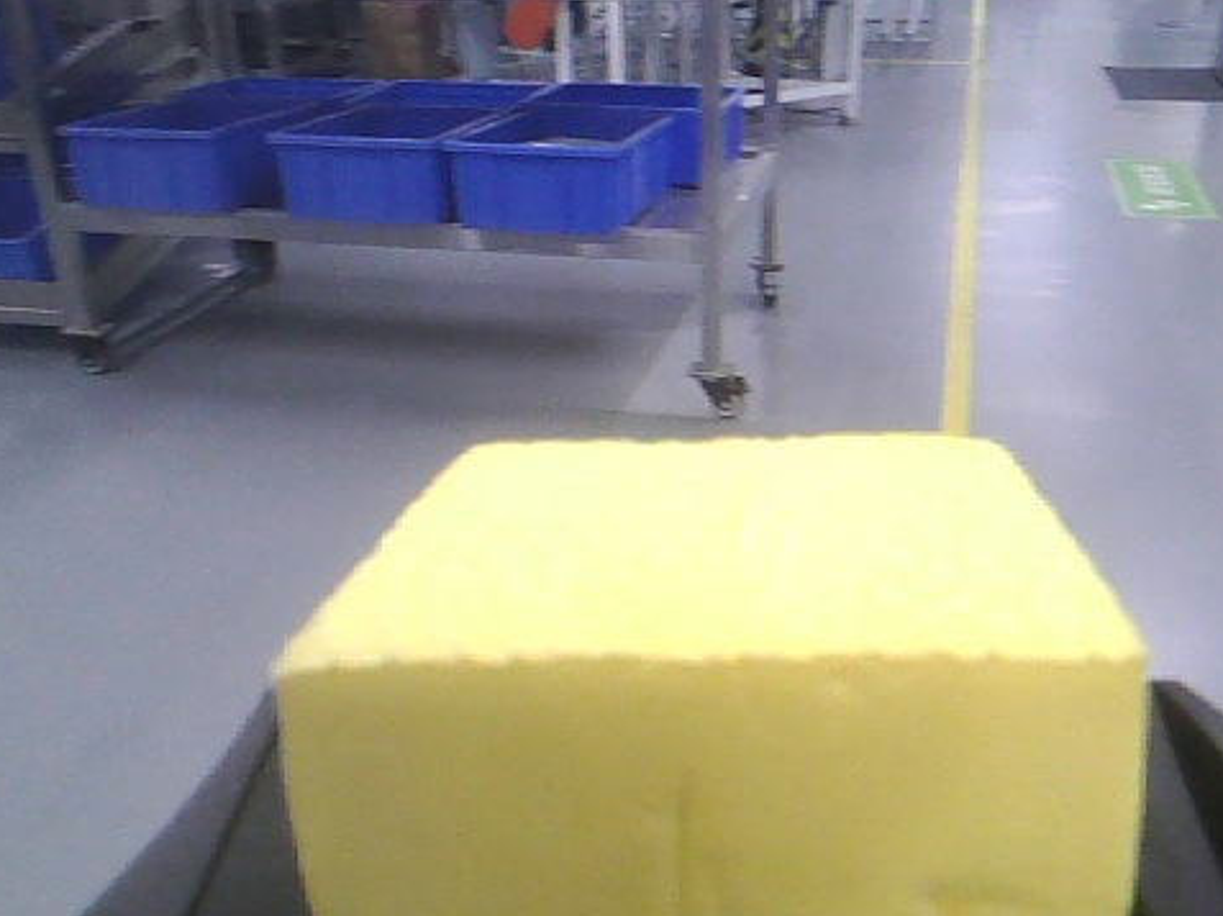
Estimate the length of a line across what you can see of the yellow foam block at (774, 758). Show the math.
True size ≈ 5.4 cm
Edge pixels: (283, 758), (1144, 758)
Size in the image = 1144 - 283 = 861 px
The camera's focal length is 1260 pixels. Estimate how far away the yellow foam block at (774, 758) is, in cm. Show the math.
Depth = focal length · true size / size in the image = 1260 · 5.4 / 861 = 7.9 cm
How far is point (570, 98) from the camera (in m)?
2.93
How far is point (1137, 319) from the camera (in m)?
3.02
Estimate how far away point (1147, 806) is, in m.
0.10
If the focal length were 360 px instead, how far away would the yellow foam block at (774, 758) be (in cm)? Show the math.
Depth = focal length · true size / size in the image = 360 · 5.4 / 861 = 2.3 cm
